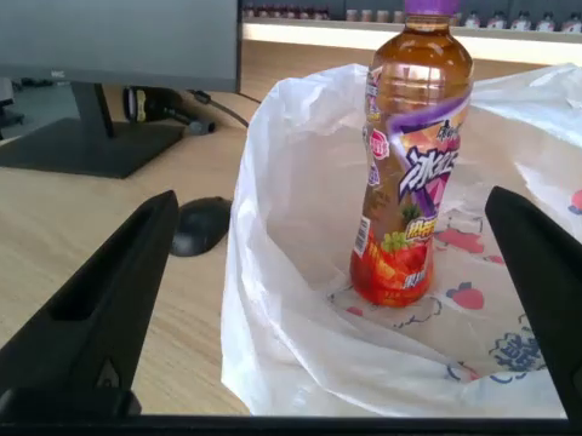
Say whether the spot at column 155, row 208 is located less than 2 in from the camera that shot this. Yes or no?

no

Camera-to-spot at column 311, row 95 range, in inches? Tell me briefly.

Close to 12.0 in.

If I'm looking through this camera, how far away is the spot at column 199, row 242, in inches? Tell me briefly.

Roughly 14.7 in.

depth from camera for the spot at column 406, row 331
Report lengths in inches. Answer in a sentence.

The spot at column 406, row 331 sits about 11.2 in away.

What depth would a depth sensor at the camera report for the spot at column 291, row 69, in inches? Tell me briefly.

Looks like 23.2 in.

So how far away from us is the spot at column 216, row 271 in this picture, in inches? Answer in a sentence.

That's 13.8 in.

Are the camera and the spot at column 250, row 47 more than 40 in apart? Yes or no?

no

